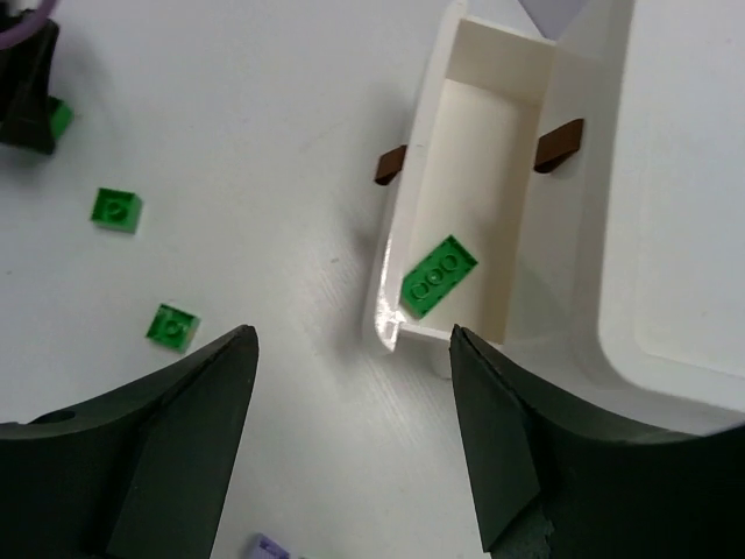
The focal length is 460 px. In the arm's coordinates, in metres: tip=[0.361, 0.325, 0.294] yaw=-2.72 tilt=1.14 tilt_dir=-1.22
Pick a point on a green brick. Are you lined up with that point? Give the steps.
Green brick: at (448, 262)
Going straight down, the gripper lands at: (321, 378)
Error right in the picture ≈ 0.092 m
Error up in the picture ≈ 0.085 m
Picture right, in the arm's axes = (cos(yaw), sin(yaw)) = (cos(-2.72), sin(-2.72)) = (-0.912, -0.409)
Picture up, in the arm's axes = (-sin(yaw), cos(yaw)) = (0.409, -0.912)
Move = error right · picture right + error up · picture up = 0.092 · (-0.912, -0.409) + 0.085 · (0.409, -0.912) = (-0.049, -0.115) m
Target = tip + move = (0.361, 0.325) + (-0.049, -0.115) = (0.312, 0.210) m
Length of the move = √((-0.049)² + (-0.115)²) = 0.125 m
Lined up (within 0.02 m)? 0.125 ≥ 0.02, so no
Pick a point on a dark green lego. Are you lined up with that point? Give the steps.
Dark green lego: at (118, 209)
Going straight down, the gripper lands at: (321, 378)
Error right in the picture ≈ -0.186 m
Error up in the picture ≈ 0.144 m
Picture right, in the arm's axes = (cos(yaw), sin(yaw)) = (cos(-2.72), sin(-2.72)) = (-0.912, -0.409)
Picture up, in the arm's axes = (-sin(yaw), cos(yaw)) = (0.409, -0.912)
Move = error right · picture right + error up · picture up = -0.186 · (-0.912, -0.409) + 0.144 · (0.409, -0.912) = (0.229, -0.055) m
Target = tip + move = (0.361, 0.325) + (0.229, -0.055) = (0.590, 0.270) m
Length of the move = √(0.229² + (-0.055)²) = 0.236 m
Lined up (within 0.02 m)? 0.236 ≥ 0.02, so no
